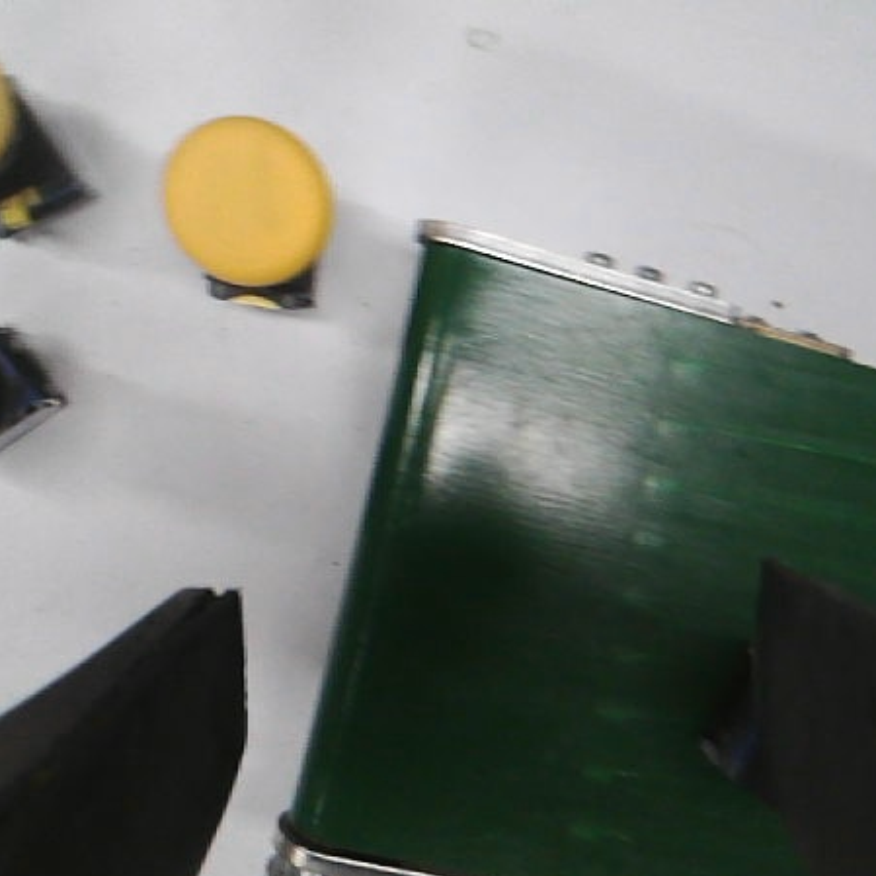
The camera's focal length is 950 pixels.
Operator: Toward which side of the image, left or right, must the yellow button at (x=248, y=199) move to be horizontally centred?
Robot: right
Operator: Is the yellow button at (x=248, y=199) less than 20mm wide? (Y/N)
Robot: N
